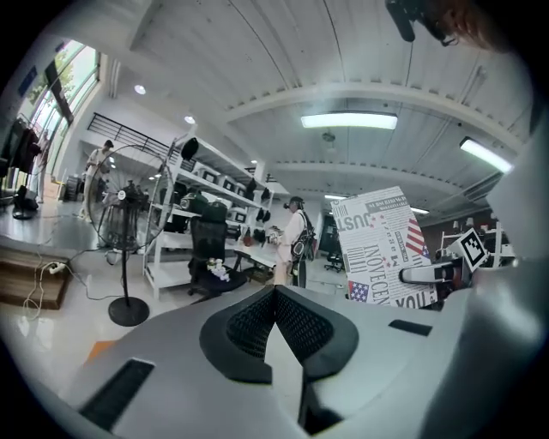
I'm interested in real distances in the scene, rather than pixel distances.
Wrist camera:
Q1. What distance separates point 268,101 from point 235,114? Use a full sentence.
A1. Taking depth into account, point 268,101 and point 235,114 are 0.65 m apart.

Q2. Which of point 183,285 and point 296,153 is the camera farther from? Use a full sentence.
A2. Of point 183,285 and point 296,153, the one sitting further away is point 296,153.

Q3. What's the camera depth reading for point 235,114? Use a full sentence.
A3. Relative to the camera, point 235,114 sits at a depth of 1.72 m.

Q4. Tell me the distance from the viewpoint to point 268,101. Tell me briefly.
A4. The distance between the lens and point 268,101 is 1.40 m.

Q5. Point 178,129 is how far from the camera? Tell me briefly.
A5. From the lens, point 178,129 is about 4.92 m away.

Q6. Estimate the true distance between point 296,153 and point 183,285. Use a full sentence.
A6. The segment joining point 296,153 and point 183,285 has a length of 3.30 m.

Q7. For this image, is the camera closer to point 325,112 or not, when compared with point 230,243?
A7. Yes

